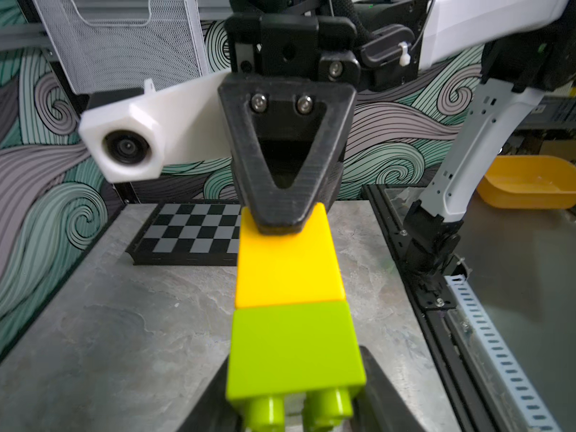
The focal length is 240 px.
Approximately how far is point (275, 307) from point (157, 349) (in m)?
0.447

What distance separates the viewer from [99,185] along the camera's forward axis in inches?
26.56

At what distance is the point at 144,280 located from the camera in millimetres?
520

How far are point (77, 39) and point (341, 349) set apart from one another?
0.681 m

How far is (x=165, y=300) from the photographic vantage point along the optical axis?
0.484 m

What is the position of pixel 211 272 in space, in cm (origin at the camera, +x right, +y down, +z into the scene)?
(-16.4, 11.5, 52.9)

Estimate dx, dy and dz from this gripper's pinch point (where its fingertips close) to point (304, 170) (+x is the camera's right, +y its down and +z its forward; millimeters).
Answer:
(3, -69, 2)

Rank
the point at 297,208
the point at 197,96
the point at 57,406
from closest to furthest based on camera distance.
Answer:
the point at 297,208
the point at 197,96
the point at 57,406

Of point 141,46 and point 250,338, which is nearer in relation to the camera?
point 250,338

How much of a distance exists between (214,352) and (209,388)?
0.388 metres

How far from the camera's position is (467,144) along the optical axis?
35.3cm

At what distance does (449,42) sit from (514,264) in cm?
52.4

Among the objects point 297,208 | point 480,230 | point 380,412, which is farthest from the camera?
point 480,230

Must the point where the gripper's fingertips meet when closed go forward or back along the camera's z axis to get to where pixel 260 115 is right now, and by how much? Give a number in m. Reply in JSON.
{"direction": "forward", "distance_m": 0.027}

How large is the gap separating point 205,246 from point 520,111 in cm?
56.5

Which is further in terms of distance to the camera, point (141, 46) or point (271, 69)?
point (141, 46)

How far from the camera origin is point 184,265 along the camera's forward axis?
0.544 meters

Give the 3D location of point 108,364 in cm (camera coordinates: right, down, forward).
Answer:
(-28.9, 22.5, 40.0)

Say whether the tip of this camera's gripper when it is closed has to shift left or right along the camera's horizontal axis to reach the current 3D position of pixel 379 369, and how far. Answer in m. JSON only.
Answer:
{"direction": "right", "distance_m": 0.023}

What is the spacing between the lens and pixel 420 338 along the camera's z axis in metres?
0.407

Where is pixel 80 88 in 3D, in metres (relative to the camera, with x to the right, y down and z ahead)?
(-0.426, -0.246, 0.522)

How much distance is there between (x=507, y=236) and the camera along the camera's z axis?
0.572m

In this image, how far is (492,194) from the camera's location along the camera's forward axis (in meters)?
0.620

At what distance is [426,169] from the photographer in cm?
72.8

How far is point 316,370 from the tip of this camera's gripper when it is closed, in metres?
0.038

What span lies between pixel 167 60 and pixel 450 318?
0.714 meters

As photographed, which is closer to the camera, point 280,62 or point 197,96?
point 280,62
